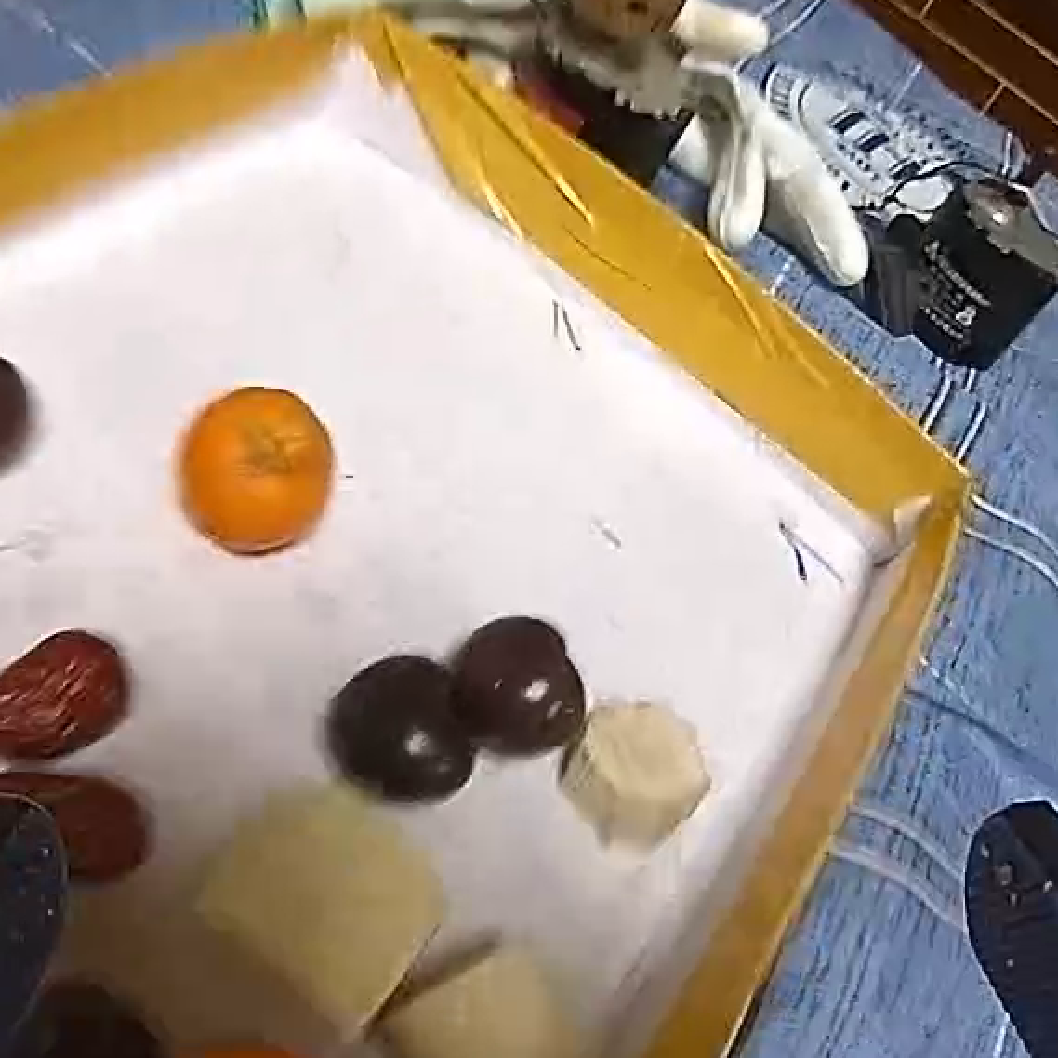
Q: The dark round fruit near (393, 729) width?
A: 0.024 metres
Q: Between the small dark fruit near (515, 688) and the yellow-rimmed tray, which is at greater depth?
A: The yellow-rimmed tray
